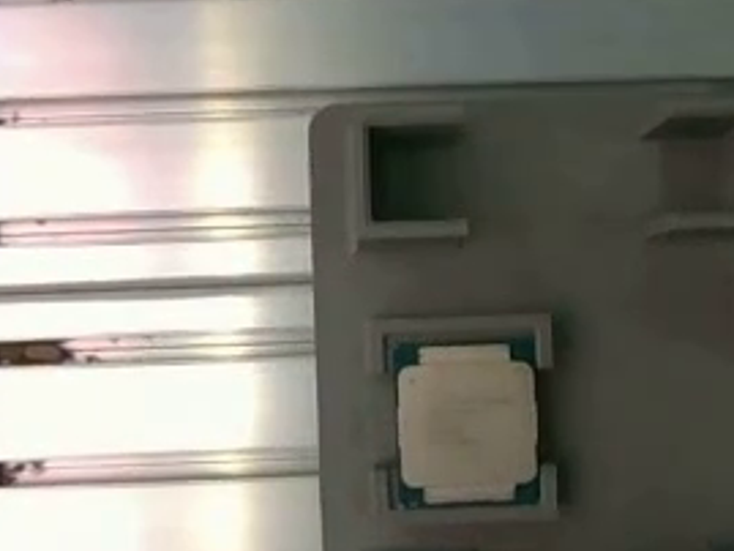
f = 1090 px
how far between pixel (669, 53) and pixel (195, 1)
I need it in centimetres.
About 16 centimetres
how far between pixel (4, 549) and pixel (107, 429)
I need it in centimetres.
About 5 centimetres
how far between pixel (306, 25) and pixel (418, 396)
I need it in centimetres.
About 13 centimetres
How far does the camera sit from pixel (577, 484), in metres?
About 0.35 metres
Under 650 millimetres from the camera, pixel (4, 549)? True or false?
True
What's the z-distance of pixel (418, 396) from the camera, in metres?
About 0.34 metres
